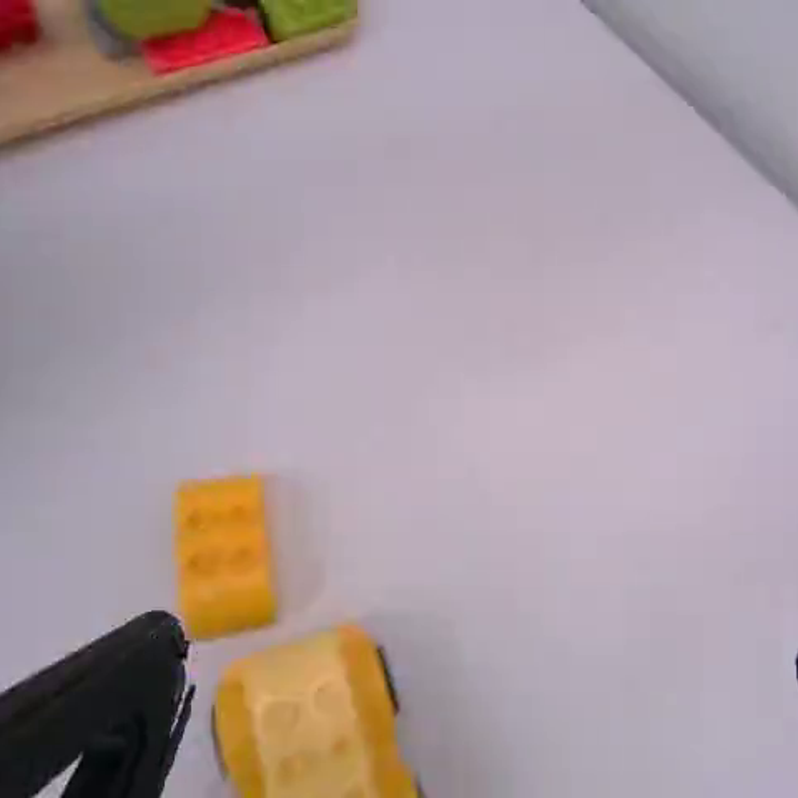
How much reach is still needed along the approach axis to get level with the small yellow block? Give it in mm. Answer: The small yellow block is 123 millimeters ahead.
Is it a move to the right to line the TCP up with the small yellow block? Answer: no
